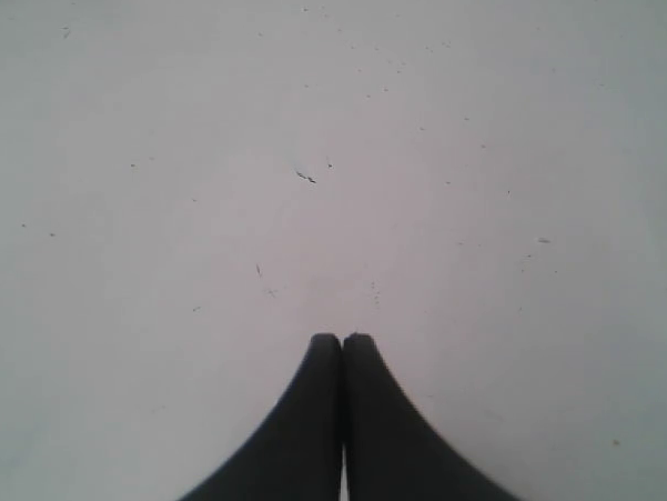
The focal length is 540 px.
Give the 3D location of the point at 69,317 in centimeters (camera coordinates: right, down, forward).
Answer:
(-12.7, 3.2, 26.7)

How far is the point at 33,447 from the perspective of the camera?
0.753 feet

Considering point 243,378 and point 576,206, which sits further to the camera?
point 576,206

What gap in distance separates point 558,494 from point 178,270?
19.6 centimetres

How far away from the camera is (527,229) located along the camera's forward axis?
0.946ft

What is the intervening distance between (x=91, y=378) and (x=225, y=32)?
295mm

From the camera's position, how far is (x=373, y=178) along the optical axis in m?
0.318

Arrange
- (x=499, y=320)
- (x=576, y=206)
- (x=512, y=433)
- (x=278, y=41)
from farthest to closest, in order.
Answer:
(x=278, y=41) → (x=576, y=206) → (x=499, y=320) → (x=512, y=433)

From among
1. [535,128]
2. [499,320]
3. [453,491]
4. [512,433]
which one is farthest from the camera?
[535,128]

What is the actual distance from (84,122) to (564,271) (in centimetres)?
30.8

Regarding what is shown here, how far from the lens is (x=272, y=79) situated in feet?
1.269

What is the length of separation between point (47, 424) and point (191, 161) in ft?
0.540

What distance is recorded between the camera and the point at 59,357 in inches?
10.00

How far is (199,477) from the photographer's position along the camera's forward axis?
0.719 ft

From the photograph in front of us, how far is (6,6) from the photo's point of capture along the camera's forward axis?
18.71 inches

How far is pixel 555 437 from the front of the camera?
222 millimetres

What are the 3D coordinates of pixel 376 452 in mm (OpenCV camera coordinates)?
(6, 27, 75)

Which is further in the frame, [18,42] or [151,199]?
[18,42]

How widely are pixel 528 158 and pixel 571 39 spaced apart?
14.2cm

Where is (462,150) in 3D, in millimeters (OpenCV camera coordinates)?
(78, -61, 329)

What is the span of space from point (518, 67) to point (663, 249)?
0.170 m

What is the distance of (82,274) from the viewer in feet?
0.924

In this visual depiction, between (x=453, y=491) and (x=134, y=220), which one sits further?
(x=134, y=220)
